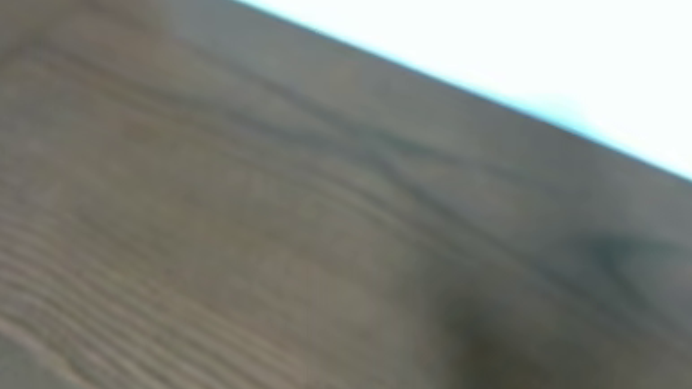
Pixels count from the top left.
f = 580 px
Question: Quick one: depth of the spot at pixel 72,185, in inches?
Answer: 18.6 inches

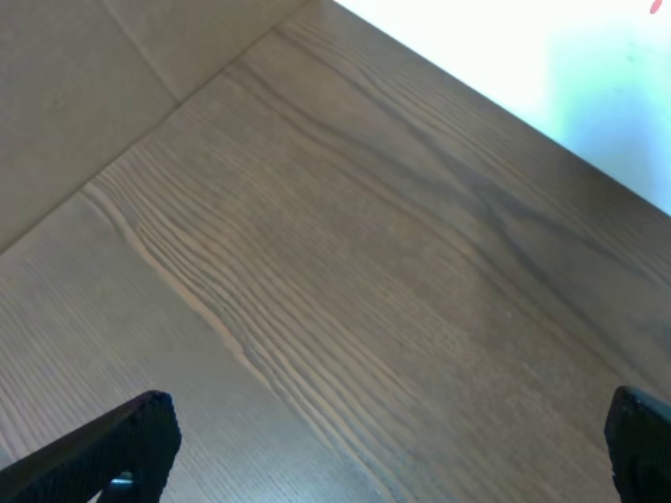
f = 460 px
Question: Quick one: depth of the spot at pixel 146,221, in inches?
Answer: 18.6 inches

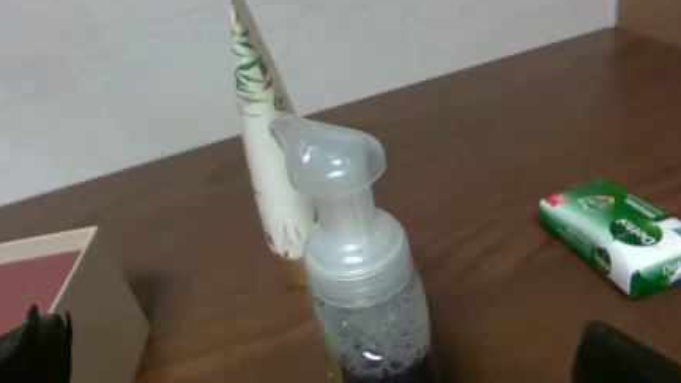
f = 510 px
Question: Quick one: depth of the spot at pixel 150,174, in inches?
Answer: 22.9 inches

